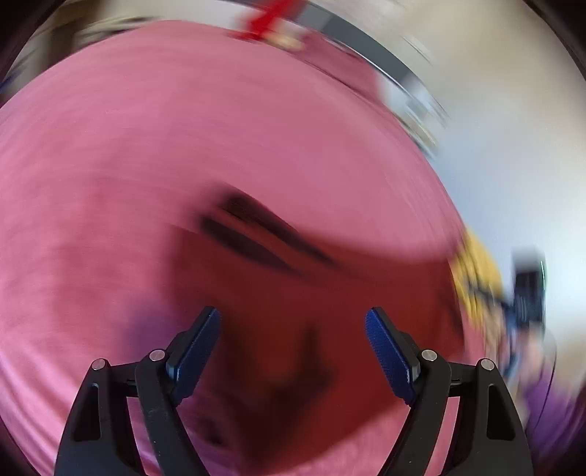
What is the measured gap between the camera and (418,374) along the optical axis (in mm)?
64

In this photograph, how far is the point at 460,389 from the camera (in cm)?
5.6

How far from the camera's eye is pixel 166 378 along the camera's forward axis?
0.199 ft

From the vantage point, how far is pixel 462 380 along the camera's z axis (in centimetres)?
5.6

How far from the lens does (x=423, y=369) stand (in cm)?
6.5

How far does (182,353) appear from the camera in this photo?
0.072m

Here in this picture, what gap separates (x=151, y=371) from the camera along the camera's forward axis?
58mm

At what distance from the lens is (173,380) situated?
0.198 ft
